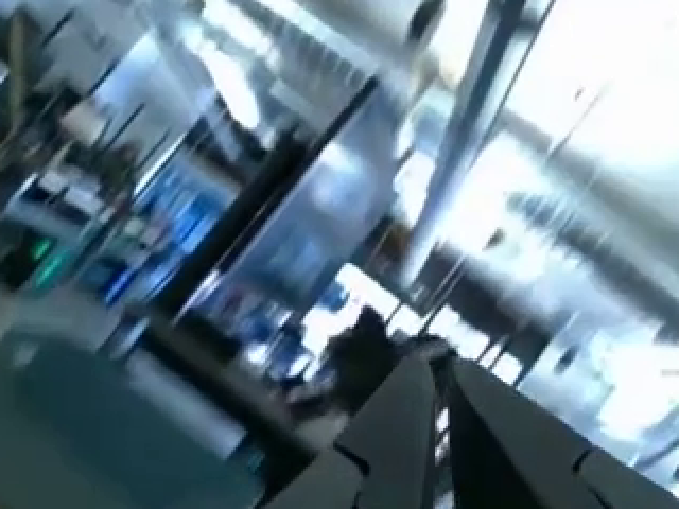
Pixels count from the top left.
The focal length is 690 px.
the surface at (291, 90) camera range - 14.9 ft.
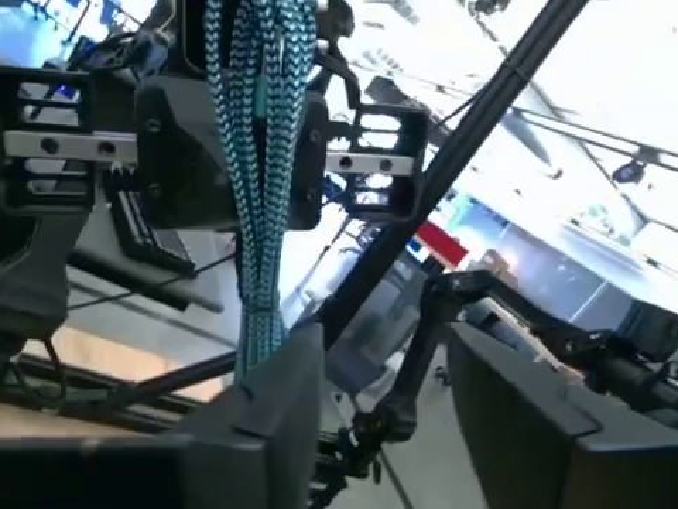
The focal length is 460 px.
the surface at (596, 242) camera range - 15.9 ft.
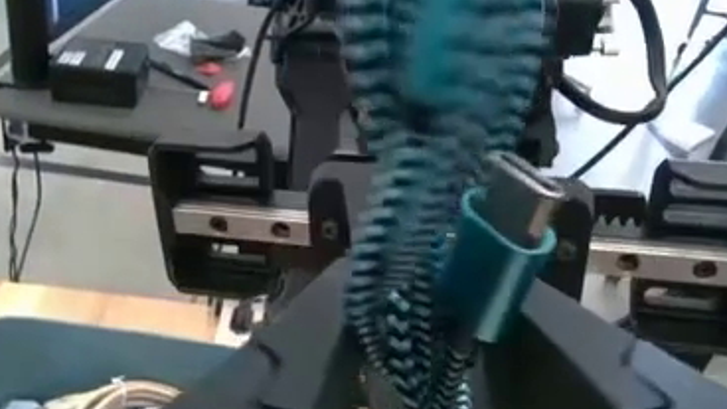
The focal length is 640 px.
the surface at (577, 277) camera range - 0.6 ft.
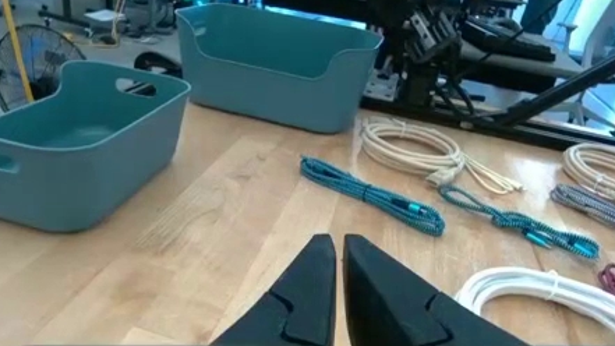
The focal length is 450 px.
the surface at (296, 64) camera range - 2.4 ft.
